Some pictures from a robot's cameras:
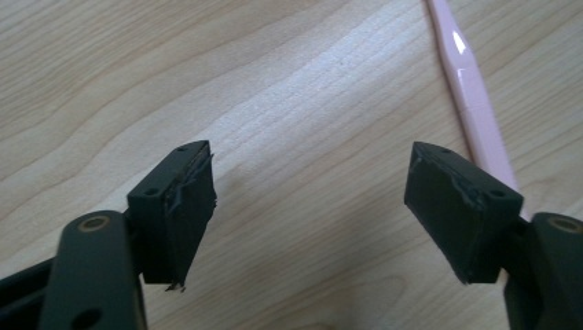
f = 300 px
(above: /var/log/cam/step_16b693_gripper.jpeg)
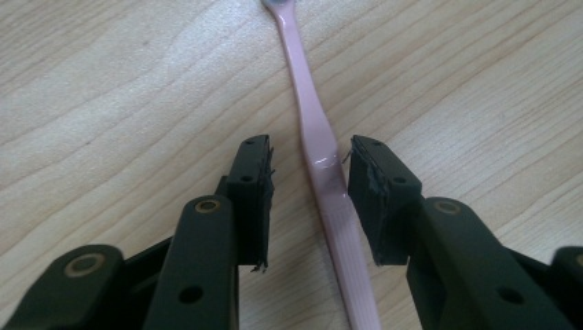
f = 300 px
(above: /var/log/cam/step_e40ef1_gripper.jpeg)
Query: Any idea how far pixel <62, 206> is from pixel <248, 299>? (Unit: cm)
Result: 7.9 centimeters
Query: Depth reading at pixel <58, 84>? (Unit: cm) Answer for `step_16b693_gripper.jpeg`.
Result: 12.8 centimeters
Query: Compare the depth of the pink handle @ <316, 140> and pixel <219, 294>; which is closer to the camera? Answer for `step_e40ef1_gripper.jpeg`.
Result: Pixel <219, 294>
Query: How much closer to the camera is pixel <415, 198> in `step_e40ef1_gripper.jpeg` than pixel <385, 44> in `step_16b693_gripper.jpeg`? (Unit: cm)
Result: 6.2 centimeters
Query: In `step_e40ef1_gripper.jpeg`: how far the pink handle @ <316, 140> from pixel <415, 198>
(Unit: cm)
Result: 4.9 centimeters
